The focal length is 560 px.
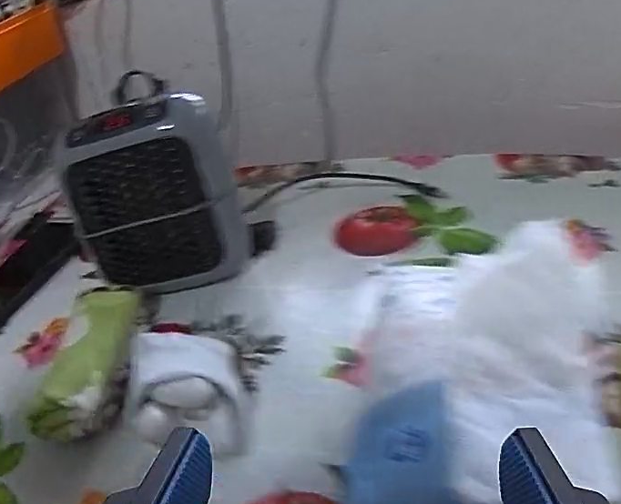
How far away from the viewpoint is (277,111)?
0.65 m

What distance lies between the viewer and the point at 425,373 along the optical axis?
0.19m

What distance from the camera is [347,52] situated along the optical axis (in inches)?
22.73

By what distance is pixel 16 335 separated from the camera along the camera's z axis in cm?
39.4

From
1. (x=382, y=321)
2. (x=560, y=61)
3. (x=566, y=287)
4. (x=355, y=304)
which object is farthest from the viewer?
(x=560, y=61)

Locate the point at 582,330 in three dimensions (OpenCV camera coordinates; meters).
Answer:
(0.108, 0.030, 0.202)

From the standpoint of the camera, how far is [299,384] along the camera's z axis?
301 millimetres

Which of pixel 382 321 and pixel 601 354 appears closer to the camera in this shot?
pixel 382 321

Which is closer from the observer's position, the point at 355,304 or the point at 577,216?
the point at 355,304

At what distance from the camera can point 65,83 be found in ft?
2.31

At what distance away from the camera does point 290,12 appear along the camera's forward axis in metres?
0.57

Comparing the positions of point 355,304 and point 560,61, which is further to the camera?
point 560,61

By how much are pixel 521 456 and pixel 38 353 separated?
363 mm

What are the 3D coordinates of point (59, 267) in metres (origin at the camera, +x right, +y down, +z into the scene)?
(-0.222, 0.011, 0.462)

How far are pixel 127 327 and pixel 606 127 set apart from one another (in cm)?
49.5

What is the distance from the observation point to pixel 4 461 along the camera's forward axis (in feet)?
0.95

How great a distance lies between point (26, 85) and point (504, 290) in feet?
2.16

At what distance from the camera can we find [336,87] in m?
0.60

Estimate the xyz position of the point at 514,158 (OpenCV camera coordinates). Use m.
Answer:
(0.175, -0.083, 0.457)

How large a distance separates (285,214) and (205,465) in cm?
35.1

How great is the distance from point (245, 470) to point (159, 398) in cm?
5.5

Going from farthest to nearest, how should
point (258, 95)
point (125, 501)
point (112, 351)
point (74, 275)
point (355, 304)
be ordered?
point (258, 95), point (74, 275), point (355, 304), point (112, 351), point (125, 501)

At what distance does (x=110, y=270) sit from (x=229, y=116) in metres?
0.35
